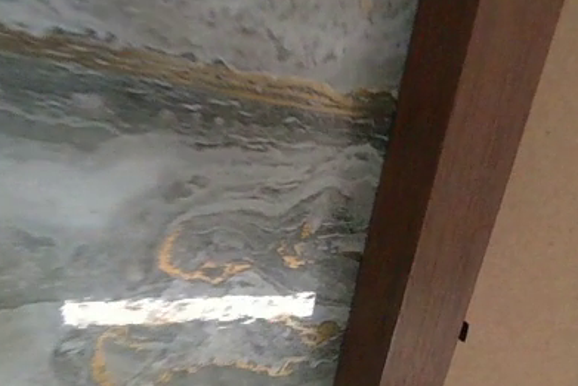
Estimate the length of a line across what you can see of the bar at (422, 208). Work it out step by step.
Actual size ≈ 2.1 cm
Edge pixels: (378, 194), (491, 230)
Size in pixels = √((491 − 378)² + (230 − 194)²) = 119 px
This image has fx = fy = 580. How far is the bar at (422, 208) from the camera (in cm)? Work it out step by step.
Depth = focal length × actual size ÷ size in pixels = 580 × 2.1 ÷ 119 = 10.2 cm
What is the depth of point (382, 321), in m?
0.108
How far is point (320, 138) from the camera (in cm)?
10.2
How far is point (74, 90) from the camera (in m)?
0.088
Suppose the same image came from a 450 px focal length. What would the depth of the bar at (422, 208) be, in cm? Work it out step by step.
Depth = focal length × actual size ÷ size in pixels = 450 × 2.1 ÷ 119 = 7.9 cm
